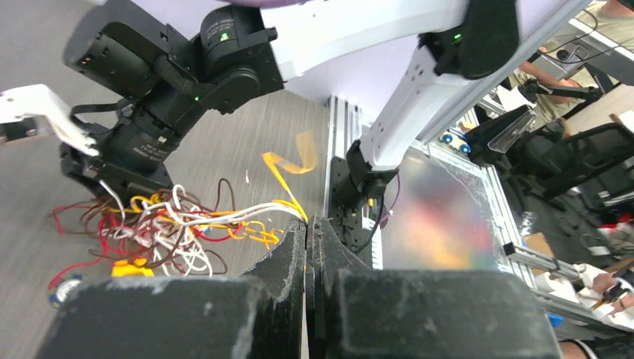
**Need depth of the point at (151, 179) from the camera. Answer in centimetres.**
33.4 cm

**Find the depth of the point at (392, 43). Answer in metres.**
0.713 m

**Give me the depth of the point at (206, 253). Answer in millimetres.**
467 mm

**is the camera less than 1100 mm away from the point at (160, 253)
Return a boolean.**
true

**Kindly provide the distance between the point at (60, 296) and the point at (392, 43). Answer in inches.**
30.5 in

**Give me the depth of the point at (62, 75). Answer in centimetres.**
51.5 cm

